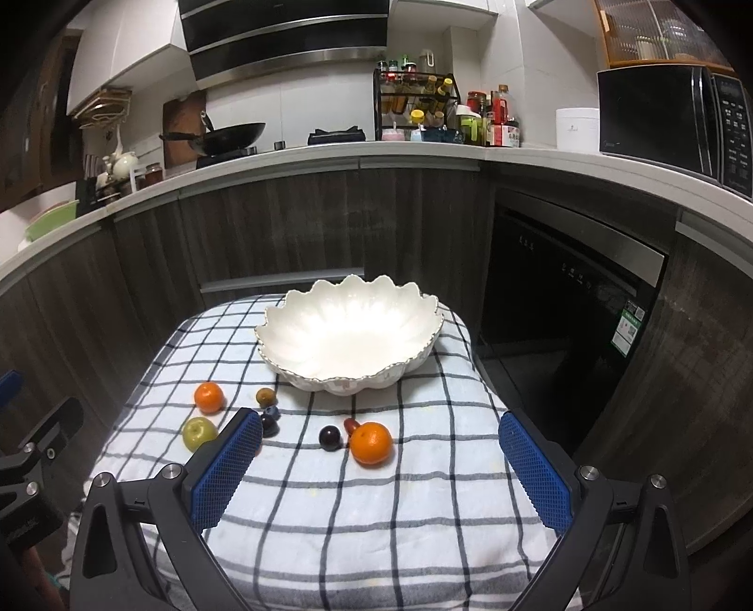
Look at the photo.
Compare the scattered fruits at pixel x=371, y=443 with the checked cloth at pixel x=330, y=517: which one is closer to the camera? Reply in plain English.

The scattered fruits at pixel x=371, y=443 and the checked cloth at pixel x=330, y=517 differ in depth, and the closer of them is the checked cloth.

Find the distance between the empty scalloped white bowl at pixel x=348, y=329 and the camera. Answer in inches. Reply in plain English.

From the lens, the empty scalloped white bowl at pixel x=348, y=329 is about 19.9 inches away.

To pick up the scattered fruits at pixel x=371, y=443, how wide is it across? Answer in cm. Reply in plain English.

The scattered fruits at pixel x=371, y=443 is roughly 4.6 centimetres across.

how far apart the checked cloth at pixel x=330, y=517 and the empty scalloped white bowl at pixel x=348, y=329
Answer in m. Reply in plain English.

Between the checked cloth at pixel x=330, y=517 and the empty scalloped white bowl at pixel x=348, y=329, the distance is 0.328 metres.

